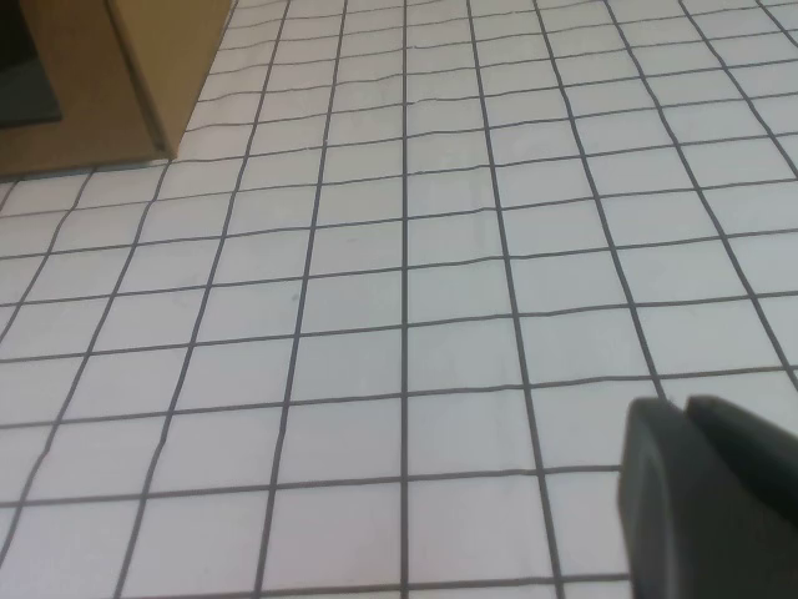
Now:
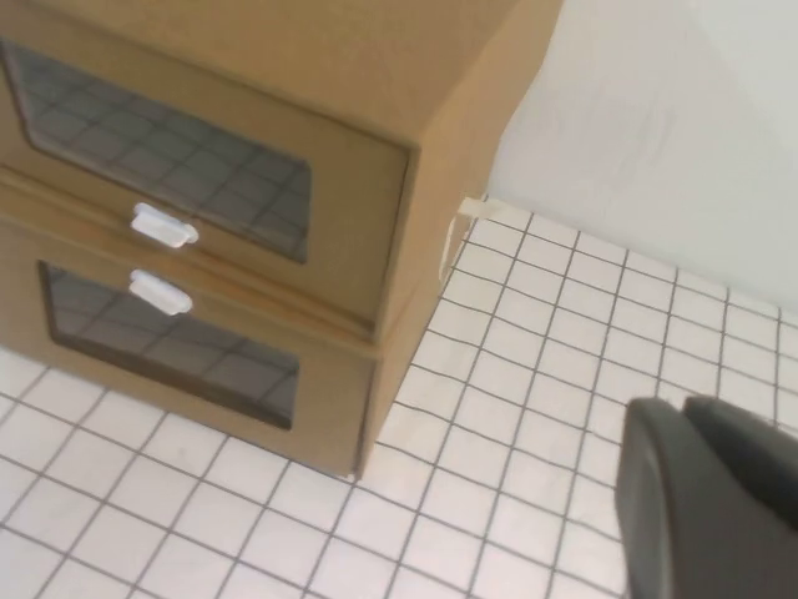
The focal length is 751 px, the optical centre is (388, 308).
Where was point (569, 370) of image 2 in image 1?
[376, 24]
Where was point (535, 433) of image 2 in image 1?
[355, 70]
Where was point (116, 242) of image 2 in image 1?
out of view
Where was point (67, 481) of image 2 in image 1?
out of view
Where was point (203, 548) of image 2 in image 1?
[8, 257]
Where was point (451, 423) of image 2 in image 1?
[263, 93]
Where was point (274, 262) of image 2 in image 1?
out of view
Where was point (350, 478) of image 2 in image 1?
[164, 160]
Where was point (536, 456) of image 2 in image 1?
[361, 82]
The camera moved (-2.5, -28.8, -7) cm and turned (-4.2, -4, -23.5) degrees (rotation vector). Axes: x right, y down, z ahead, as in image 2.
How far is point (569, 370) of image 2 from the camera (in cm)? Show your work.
Same point in image 1: (376, 24)
Lens distortion: small
Corrected for the turn = (376, 24) rotated by (4.2, 4, 23.5) degrees = (558, -11)
Disparity in y = -11 - 370 = -381 px
Pixels from centre = -11 - 308 = -319 px
Depth = (focal length * move down - pixels from centre * move ahead) / disparity = (751 * (-28.8) - (-319) * (-7)) / (-381) = (-21628.8 - 2233) / (-381) = -23861.8 / (-381) = 62.6 cm
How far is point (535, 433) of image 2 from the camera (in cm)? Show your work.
Same point in image 1: (355, 70)
Lens distortion: small
Corrected for the turn = (355, 70) rotated by (4.2, 4, 23.5) degrees = (518, 26)
Disparity in y = 26 - 433 = -407 px
Pixels from centre = 26 - 308 = -282 px
Depth = (focal length * move down - pixels from centre * move ahead) / disparity = (751 * (-28.8) - (-282) * (-7)) / (-407) = (-21628.8 - 1974) / (-407) = -23602.8 / (-407) = 58.0 cm
